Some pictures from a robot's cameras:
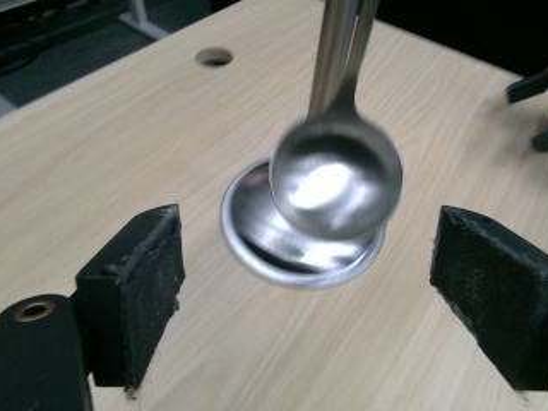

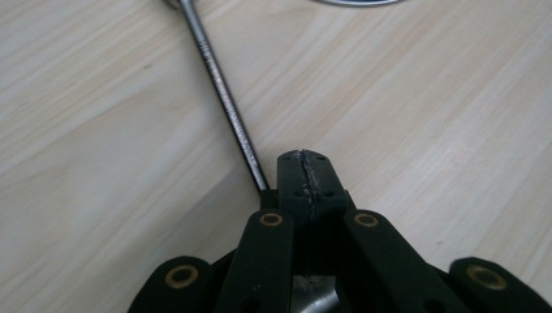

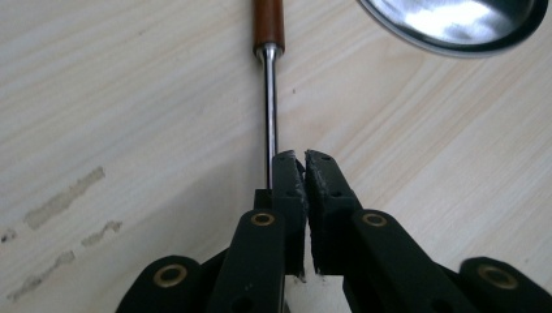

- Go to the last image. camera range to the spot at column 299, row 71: 16.0cm
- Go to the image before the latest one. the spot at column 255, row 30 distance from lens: 13.5cm
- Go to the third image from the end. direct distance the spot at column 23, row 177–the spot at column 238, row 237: 21.2cm
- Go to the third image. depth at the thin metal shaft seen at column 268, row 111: 14.7cm
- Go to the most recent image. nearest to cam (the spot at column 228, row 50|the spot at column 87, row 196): the spot at column 87, row 196
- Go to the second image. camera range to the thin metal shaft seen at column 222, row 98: 12.6cm
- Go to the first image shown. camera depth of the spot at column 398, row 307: 29.3cm
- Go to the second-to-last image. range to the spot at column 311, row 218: 7.8cm
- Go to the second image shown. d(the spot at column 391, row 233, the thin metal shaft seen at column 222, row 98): 9.0cm
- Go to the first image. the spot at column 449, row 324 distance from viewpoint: 28.8cm
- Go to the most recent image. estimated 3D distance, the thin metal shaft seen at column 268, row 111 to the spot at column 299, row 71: 3.3cm
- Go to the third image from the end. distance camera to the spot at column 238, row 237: 31.9cm
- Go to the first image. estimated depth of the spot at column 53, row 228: 31.3cm
